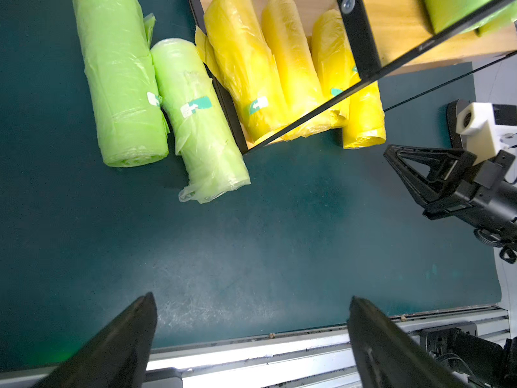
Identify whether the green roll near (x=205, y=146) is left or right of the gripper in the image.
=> Left.
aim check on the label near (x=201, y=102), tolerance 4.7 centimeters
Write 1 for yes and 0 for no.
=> 0
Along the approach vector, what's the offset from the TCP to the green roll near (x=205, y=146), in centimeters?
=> About 12.6 centimeters along the axis.
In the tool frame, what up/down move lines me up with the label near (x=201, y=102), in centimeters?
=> You'd move 6.3 centimeters up.
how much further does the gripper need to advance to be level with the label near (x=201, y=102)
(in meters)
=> 0.144 meters more.
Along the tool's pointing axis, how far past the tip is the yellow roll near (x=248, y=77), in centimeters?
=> Roughly 16.7 centimeters ahead of the tips.
